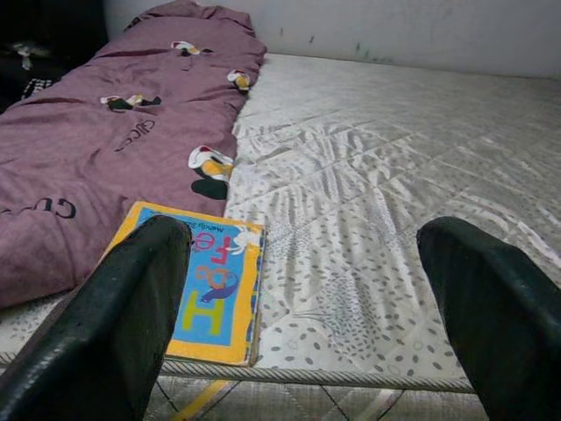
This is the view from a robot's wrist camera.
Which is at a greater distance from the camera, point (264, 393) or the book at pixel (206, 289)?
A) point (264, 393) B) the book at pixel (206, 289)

B

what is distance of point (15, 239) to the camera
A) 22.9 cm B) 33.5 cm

B

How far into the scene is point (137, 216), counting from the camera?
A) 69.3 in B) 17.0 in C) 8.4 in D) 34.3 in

B

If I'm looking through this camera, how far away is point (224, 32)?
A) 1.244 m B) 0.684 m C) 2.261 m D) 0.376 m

A

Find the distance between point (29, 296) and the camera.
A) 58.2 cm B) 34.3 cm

B

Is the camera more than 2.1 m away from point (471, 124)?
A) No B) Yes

A

